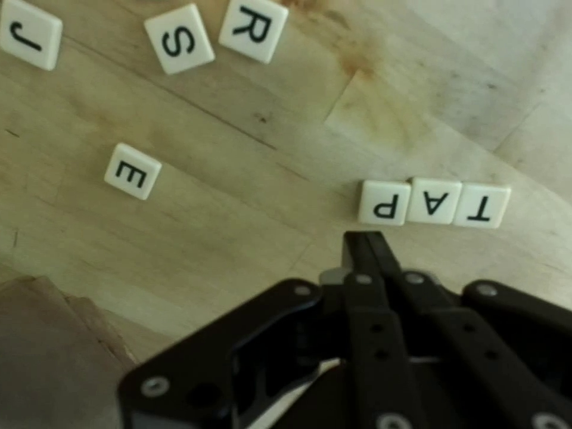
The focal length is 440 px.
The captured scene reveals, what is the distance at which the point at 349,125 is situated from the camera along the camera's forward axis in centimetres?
16.4

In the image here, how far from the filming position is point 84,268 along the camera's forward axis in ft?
0.69

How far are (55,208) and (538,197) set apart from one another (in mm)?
202

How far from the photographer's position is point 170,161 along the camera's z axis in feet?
0.58

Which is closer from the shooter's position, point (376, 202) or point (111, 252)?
point (376, 202)

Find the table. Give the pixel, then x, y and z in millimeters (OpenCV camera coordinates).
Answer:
(231, 239), at (-24, 11, 194)

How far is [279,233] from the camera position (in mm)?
191

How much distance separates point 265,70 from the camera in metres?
0.16

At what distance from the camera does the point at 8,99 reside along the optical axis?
168mm

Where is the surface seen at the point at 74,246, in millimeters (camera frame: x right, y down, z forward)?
(-99, 15, 203)

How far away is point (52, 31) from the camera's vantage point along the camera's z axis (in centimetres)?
15.0

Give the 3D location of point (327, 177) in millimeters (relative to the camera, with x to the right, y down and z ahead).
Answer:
(17, -15, 175)

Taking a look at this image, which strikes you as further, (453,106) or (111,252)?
(111,252)

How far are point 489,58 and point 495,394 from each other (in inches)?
4.55

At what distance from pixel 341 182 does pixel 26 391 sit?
0.22 m

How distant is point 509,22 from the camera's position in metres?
0.14

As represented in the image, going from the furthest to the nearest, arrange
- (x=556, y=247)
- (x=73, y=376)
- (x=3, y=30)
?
1. (x=73, y=376)
2. (x=556, y=247)
3. (x=3, y=30)

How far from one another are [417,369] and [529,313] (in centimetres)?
3.8
